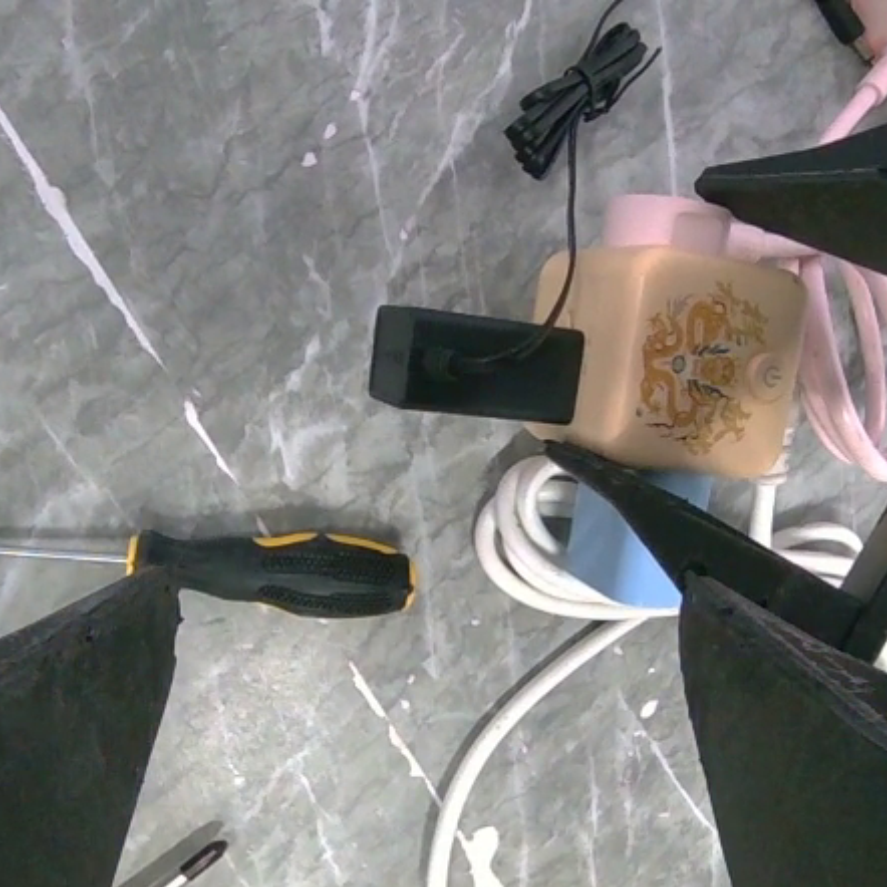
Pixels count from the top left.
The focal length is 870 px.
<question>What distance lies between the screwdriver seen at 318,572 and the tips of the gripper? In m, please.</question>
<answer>0.110 m</answer>
